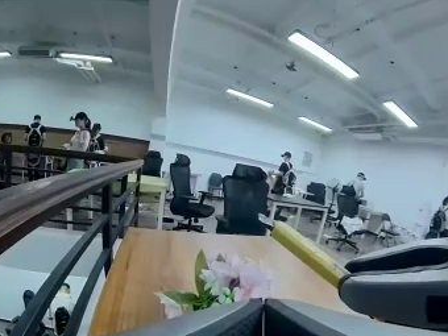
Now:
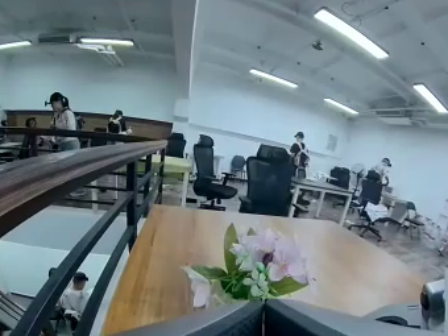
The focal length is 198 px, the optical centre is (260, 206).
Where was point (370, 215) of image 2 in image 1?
[347, 228]
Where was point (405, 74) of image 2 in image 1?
[375, 92]
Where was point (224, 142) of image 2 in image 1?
[201, 161]
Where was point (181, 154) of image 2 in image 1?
[157, 173]
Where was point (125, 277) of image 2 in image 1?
[102, 302]
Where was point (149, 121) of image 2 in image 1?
[126, 139]
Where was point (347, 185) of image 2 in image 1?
[323, 200]
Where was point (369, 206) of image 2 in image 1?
[345, 219]
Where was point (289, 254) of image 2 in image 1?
[254, 279]
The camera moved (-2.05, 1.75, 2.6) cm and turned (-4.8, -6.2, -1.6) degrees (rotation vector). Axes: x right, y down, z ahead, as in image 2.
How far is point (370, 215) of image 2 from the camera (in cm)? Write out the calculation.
Same point in image 1: (347, 228)
Lens distortion: too large to triangulate
Depth by eye ≈ 361.3 cm
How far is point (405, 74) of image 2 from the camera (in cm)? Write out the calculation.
Same point in image 1: (375, 92)
Lens distortion: too large to triangulate
Depth by eye ≈ 333.5 cm
